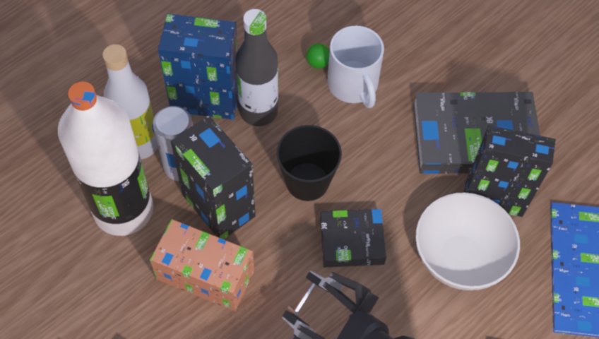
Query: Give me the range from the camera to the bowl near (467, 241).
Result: Approximately 1.30 m.
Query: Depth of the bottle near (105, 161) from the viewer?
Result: It's about 1.10 m away.
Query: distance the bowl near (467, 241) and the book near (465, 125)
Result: Close to 0.18 m.
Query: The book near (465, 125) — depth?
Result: Estimated at 1.36 m.
